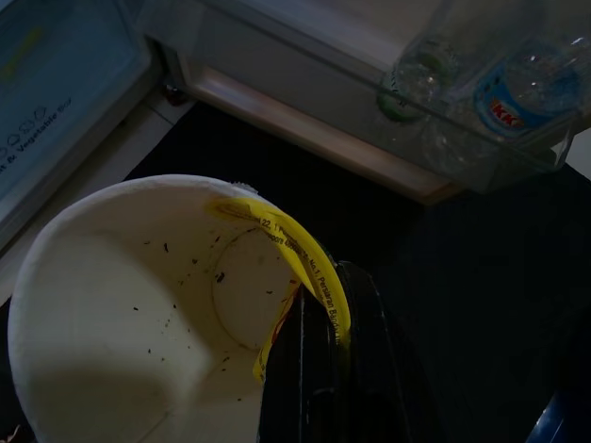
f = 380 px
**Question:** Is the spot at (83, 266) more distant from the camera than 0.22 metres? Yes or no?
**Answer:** No.

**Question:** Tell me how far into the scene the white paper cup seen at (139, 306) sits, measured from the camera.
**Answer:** Roughly 0.124 metres.

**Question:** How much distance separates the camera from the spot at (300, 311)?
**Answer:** Roughly 0.074 metres.

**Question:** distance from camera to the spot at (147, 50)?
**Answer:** Roughly 0.618 metres.

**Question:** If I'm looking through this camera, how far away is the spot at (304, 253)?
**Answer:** Roughly 0.073 metres.

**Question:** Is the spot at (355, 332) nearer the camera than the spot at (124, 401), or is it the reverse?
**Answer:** The spot at (355, 332).

